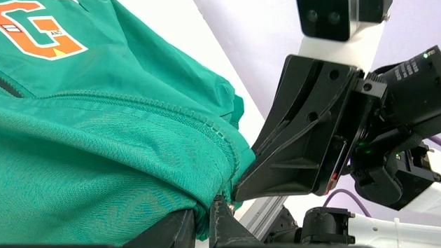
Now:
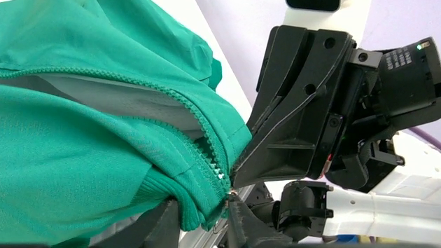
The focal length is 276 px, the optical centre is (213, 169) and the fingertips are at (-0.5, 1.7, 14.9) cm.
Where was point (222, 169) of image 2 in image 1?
[226, 185]
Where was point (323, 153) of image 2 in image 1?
[327, 172]
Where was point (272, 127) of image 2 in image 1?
[274, 150]
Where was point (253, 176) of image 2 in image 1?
[255, 192]
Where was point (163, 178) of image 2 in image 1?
[175, 191]
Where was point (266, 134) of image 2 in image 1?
[268, 156]
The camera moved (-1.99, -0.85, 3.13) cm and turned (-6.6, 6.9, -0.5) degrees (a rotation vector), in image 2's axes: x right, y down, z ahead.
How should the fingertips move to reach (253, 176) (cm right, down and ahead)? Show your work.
Same point in image 1: (255, 192)
Lens distortion: small
With the camera's turn undone = (255, 192) rotated by (6.6, -6.9, 0.5) degrees = (221, 160)
Shift in x = 221 - 253 = -32 px
Pixels from centre = 221 - 213 = 8 px
Depth = (focal length * move right - pixels from centre * move ahead) / shift = (276 * (-1.99) - 8 * 3.13) / (-32) = (-549.24 - 25.04) / (-32) = -574.28 / (-32) = 17.9 cm
Right of the camera = (x - centre x) * depth / focal length = (253 - 213) * 17.9 / 276 = 2.6 cm
Down from the camera = (y - centre y) * depth / focal length = (176 - 169) * 17.9 / 276 = 0.5 cm
Offset = (right, down, depth) - fingertips = (2.6, 0.5, 17.9) - (-0.5, 1.7, 14.9) = (3.1, -1.2, 3.0) cm
If I closed now, would that point be between the fingertips? no
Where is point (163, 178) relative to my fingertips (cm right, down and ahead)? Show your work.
Same point in image 1: (175, 191)
Lens distortion: small
With the camera's turn undone = (175, 191) rotated by (6.6, -6.9, 0.5) degrees = (140, 159)
Shift in x = 140 - 163 = -23 px
Pixels from centre = 140 - 213 = -73 px
Depth = (focal length * move right - pixels from centre * move ahead) / shift = (276 * (-1.99) - (-73) * 3.13) / (-23) = (-549.24 - (-228.49)) / (-23) = -320.75 / (-23) = 13.9 cm
Right of the camera = (x - centre x) * depth / focal length = (163 - 213) * 13.9 / 276 = -2.5 cm
Down from the camera = (y - centre y) * depth / focal length = (178 - 169) * 13.9 / 276 = 0.5 cm
Offset = (right, down, depth) - fingertips = (-2.5, 0.5, 13.9) - (-0.5, 1.7, 14.9) = (-2.0, -1.2, -1.0) cm
If I closed now, would that point be between the fingertips? maybe
